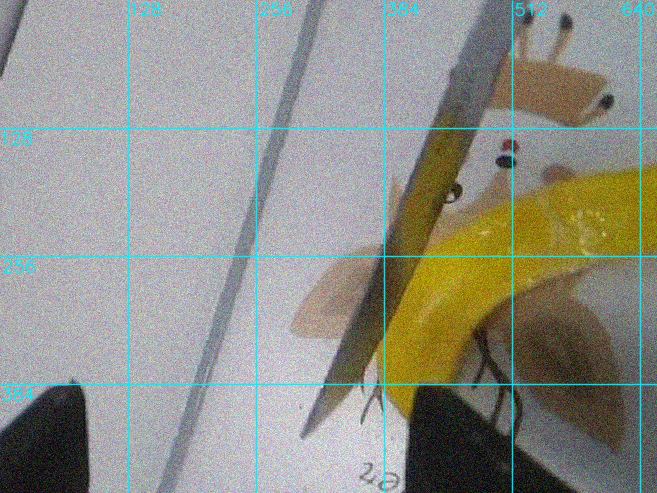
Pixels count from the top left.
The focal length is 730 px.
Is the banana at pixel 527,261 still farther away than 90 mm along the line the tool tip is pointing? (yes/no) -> Yes
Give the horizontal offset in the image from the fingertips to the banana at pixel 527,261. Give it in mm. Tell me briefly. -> Approximately 109 mm right.
